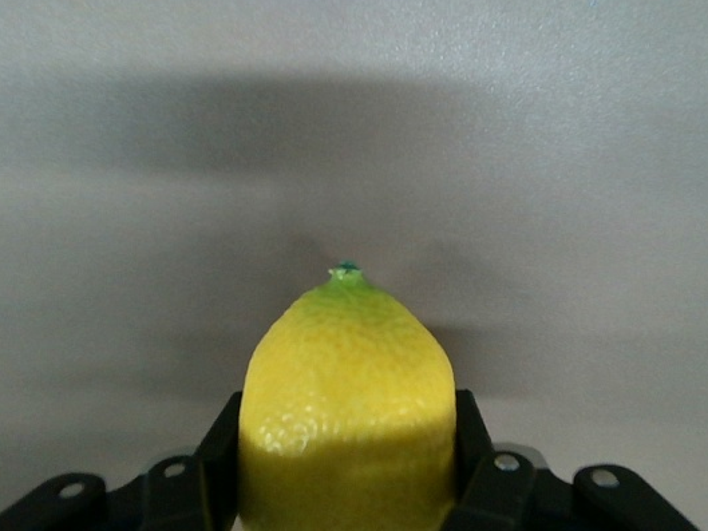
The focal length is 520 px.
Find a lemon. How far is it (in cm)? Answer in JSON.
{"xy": [347, 417], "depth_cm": 11.3}
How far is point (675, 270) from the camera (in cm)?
16.3
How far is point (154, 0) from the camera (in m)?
0.150
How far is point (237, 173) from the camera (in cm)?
16.0
